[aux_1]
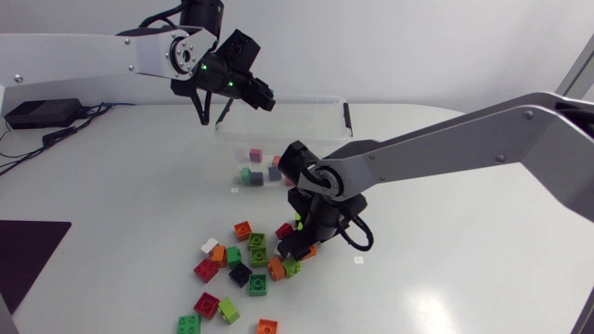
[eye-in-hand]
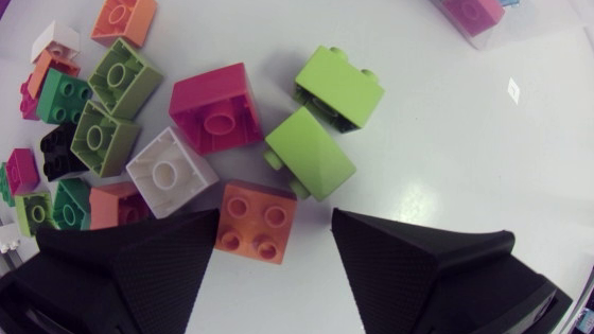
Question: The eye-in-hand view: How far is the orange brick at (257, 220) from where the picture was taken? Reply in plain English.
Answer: The camera sees the orange brick at (257, 220) at a depth of 10.1cm.

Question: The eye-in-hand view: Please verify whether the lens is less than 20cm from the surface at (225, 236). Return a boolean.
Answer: True

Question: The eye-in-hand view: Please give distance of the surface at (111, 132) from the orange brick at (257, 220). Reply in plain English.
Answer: The distance from the surface at (111, 132) to the orange brick at (257, 220) is 9.0cm.

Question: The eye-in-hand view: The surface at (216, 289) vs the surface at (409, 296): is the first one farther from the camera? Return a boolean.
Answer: True

